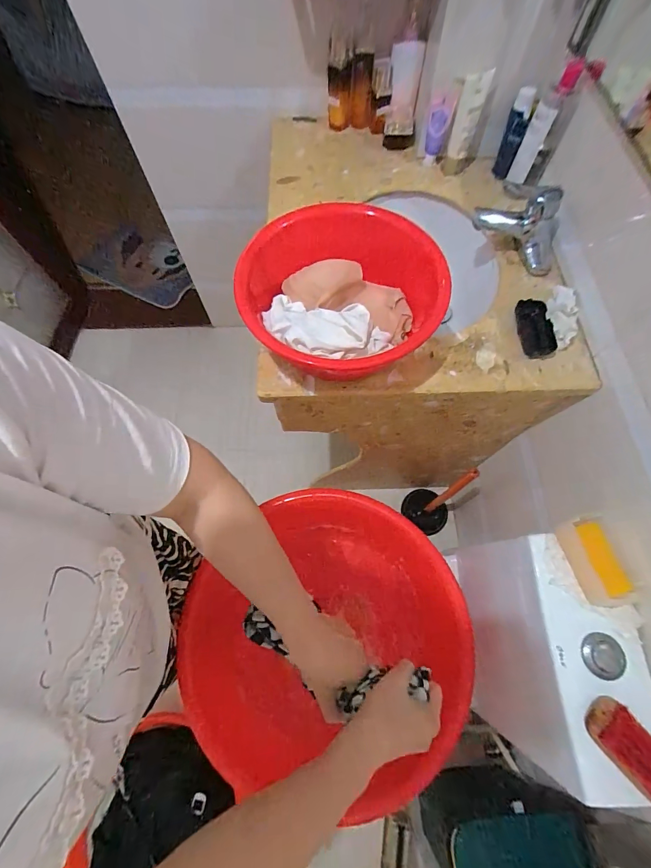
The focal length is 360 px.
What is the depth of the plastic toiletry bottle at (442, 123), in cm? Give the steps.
Endpoints: (454, 81), (429, 164)
Physical span: about 18.2 cm
Span in the image = sqrt((454 - 429)^2 + (164 - 81)^2) = 87 px
Depth = focal length * physical span / span in the image = 360 * 18.2 / 87 = 75.3 cm
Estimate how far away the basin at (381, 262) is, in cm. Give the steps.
Endpoints: (233, 291), (451, 291)
Physical span: about 36.2 cm
Span in the image = 451 - 233 = 218 px
Depth = focal length * physical span / span in the image = 360 * 36.2 / 218 = 59.8 cm
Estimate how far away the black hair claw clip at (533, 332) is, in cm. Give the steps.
Endpoints: (527, 299), (542, 359)
Physical span: about 10.9 cm
Span in the image = sqrt((542 - 527)^2 + (359 - 299)^2) = 62 px
Depth = focal length * physical span / span in the image = 360 * 10.9 / 62 = 63.3 cm
